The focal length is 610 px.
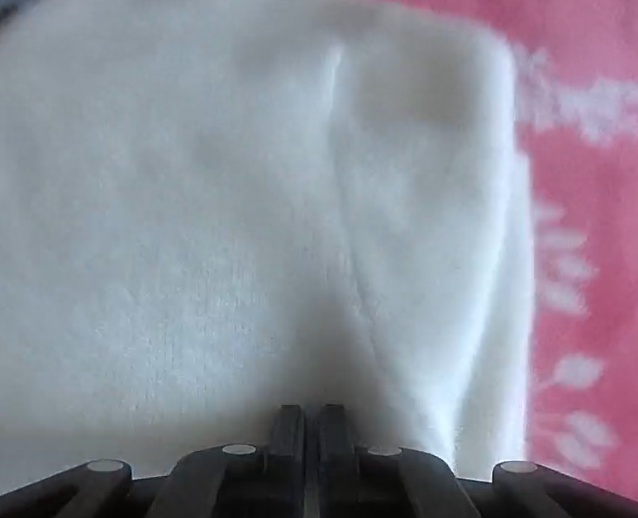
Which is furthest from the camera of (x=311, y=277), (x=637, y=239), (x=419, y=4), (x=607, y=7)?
(x=607, y=7)

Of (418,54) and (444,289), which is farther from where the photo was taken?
(418,54)

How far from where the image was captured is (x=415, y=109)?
0.201m

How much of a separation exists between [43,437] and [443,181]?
0.133m

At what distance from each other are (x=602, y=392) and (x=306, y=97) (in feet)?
0.517

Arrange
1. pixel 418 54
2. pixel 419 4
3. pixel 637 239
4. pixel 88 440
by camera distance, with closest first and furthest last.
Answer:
pixel 88 440 → pixel 418 54 → pixel 637 239 → pixel 419 4

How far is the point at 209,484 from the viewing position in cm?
8.2

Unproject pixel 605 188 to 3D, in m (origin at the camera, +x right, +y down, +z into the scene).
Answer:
(0.142, -0.036, 0.281)

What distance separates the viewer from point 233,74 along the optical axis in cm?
20.4

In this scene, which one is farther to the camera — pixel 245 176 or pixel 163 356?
pixel 245 176

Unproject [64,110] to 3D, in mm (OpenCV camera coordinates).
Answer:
(-82, -49, 183)

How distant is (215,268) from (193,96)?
7.5 centimetres

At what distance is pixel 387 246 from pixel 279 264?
0.029m

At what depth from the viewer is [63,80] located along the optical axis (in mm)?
191

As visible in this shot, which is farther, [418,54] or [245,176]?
[418,54]

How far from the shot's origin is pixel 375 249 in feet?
0.518

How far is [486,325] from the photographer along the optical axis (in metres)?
0.161

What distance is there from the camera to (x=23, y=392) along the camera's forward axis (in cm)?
12.4

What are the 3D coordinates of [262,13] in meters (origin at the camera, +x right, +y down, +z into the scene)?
(-0.022, -0.097, 0.228)

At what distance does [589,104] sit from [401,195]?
20.2 centimetres

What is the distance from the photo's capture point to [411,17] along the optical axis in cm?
22.7

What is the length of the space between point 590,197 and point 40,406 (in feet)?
0.829

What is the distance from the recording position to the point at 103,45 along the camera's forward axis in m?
0.206
